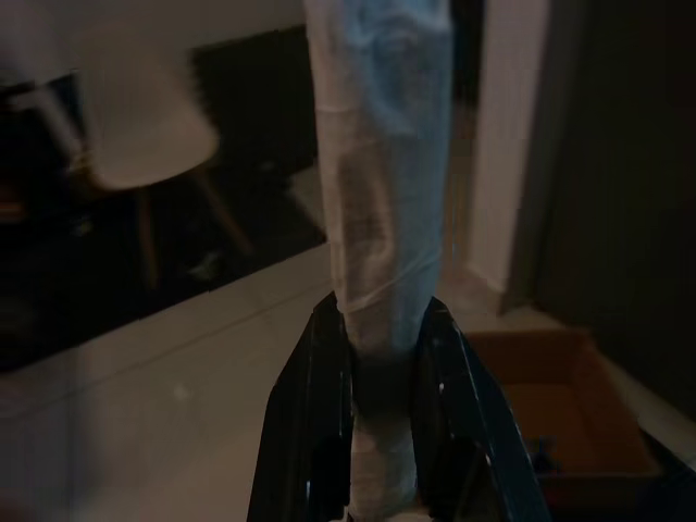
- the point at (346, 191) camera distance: 2.5 inches
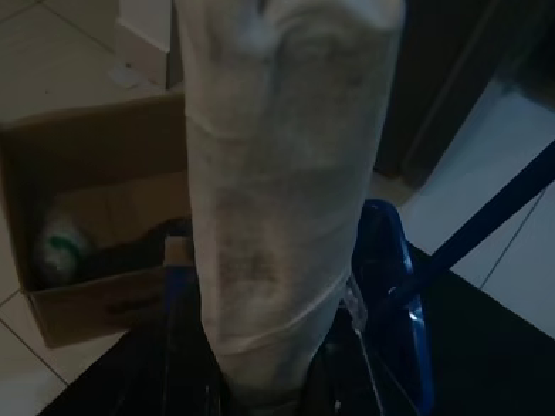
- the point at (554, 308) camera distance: 35.9 inches
